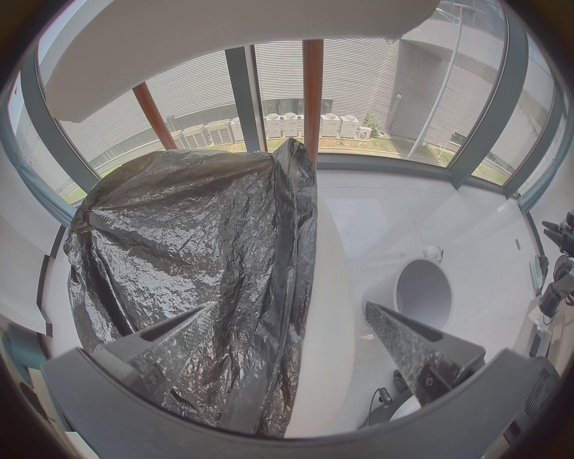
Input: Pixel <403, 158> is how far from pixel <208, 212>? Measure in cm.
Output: 110.0 centimetres
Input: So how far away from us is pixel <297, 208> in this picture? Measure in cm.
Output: 17.0 centimetres
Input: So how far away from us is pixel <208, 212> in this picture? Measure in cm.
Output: 16.3 centimetres
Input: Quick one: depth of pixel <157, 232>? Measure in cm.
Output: 14.2 centimetres
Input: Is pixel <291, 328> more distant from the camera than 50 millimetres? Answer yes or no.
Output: yes
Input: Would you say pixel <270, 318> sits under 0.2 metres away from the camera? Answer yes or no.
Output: yes
